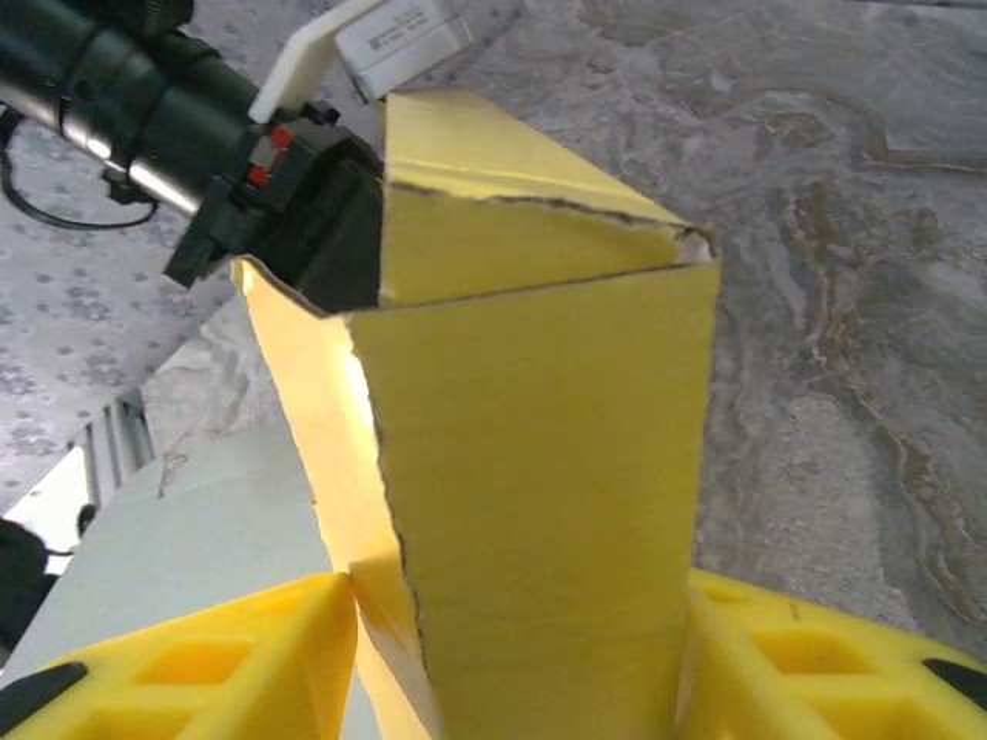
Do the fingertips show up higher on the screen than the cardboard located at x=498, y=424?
no
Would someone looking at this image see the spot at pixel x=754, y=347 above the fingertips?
yes
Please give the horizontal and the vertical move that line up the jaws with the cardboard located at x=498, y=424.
left 0.001 m; up 0.043 m
